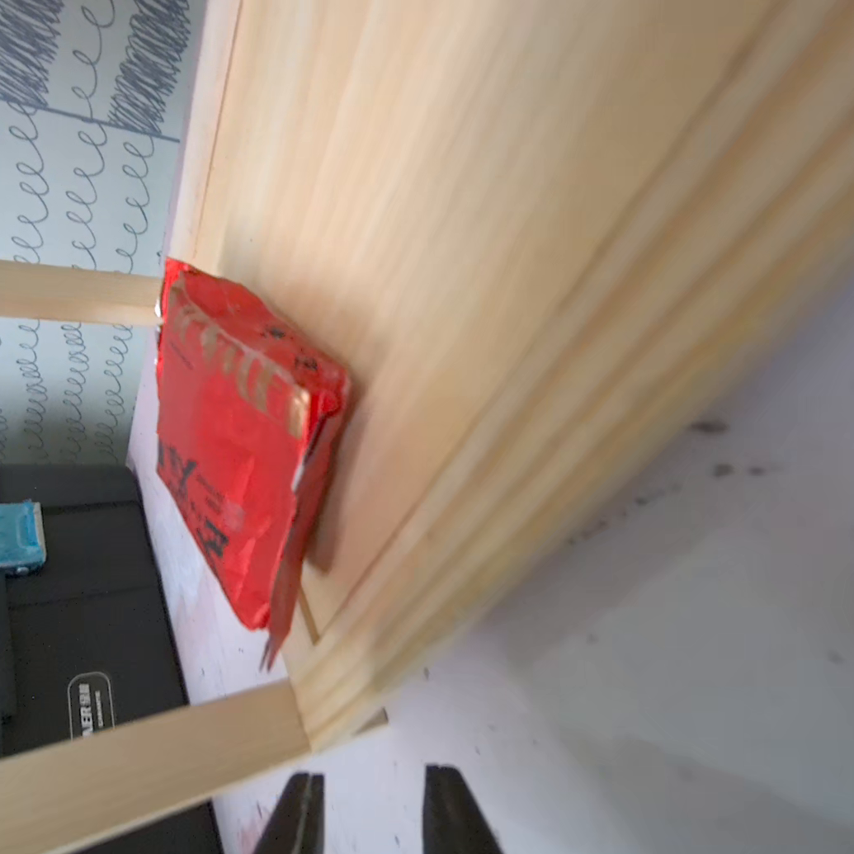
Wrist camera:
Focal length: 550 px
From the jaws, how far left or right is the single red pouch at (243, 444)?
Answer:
left by 2.6 centimetres
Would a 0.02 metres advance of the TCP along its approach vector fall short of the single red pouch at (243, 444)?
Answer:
yep
